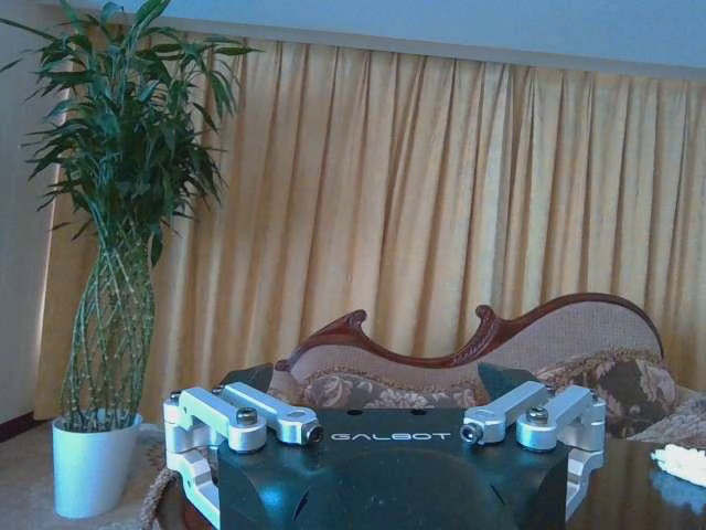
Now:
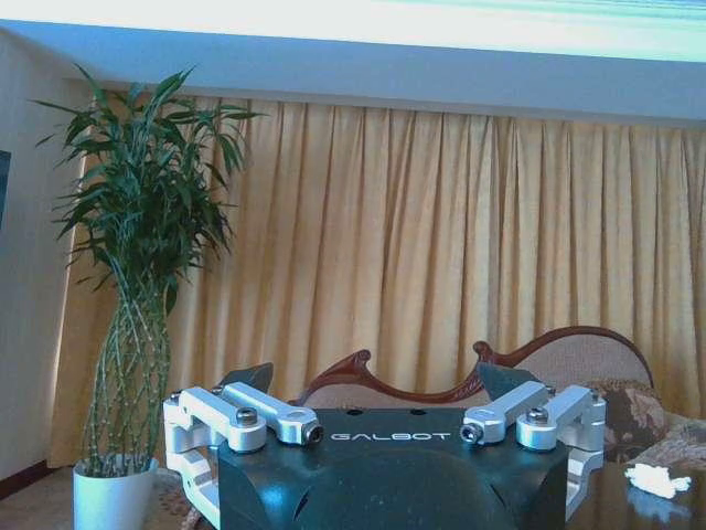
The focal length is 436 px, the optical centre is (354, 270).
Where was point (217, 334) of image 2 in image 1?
[208, 289]
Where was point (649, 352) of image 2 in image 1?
[660, 323]
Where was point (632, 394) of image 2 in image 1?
[643, 366]
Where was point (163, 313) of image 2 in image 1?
[148, 264]
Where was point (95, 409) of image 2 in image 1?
[74, 362]
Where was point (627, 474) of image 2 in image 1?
[654, 455]
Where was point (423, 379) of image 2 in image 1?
[421, 342]
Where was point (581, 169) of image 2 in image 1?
[602, 126]
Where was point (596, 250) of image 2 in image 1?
[611, 214]
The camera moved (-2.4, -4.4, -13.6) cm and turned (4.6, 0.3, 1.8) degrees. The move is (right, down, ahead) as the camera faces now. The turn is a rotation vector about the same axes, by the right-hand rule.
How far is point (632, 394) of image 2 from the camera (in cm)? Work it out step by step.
Same point in image 1: (643, 366)
Lens distortion: small
Without the rotation = (643, 366) rotated by (-4.6, -0.3, -1.8) degrees = (649, 394)
Parallax in x = 649 - 632 = 17 px
Pixels from centre = 649 - 354 = 295 px
Depth = (focal length * move right - pixels from centre * move ahead) / parallax = (436 * (-2.4) - 295 * (-13.6)) / 17 = (-1046.4 - (-4012)) / 17 = 2965.6 / 17 = 174.4 cm
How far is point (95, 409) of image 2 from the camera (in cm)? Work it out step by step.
Same point in image 1: (74, 362)
Lens distortion: small
Without the rotation = (74, 362) rotated by (-4.6, -0.3, -1.8) degrees = (68, 409)
Parallax in x = 68 - 95 = -27 px
Pixels from centre = 68 - 354 = -286 px
Depth = (focal length * move right - pixels from centre * move ahead) / parallax = (436 * (-2.4) - (-286) * (-13.6)) / (-27) = (-1046.4 - 3889.6) / (-27) = -4936 / (-27) = 182.8 cm
